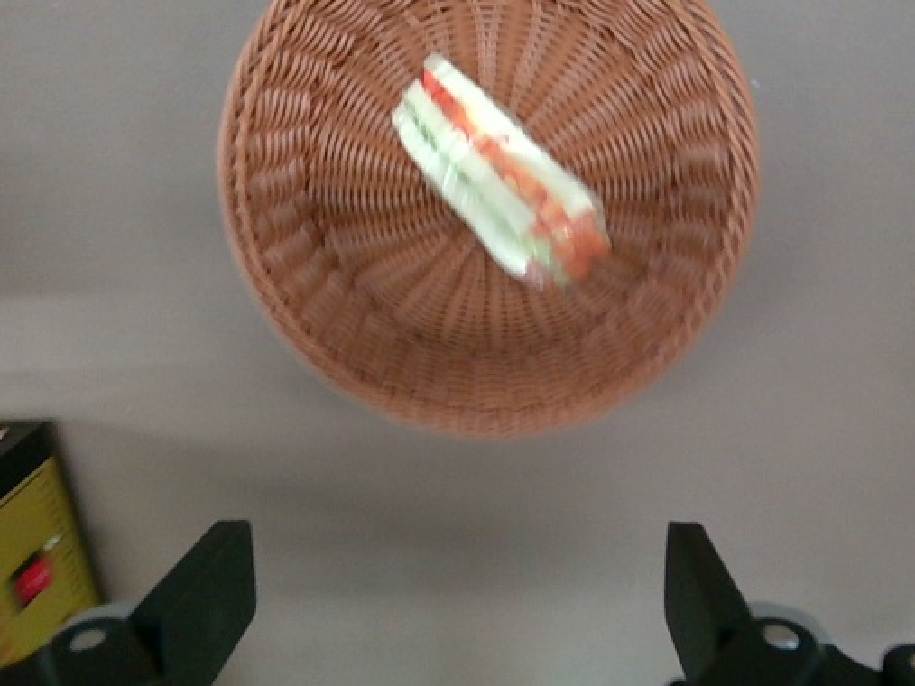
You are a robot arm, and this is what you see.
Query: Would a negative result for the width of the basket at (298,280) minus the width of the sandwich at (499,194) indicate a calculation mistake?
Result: yes
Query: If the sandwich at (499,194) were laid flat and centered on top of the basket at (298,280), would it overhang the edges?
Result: no
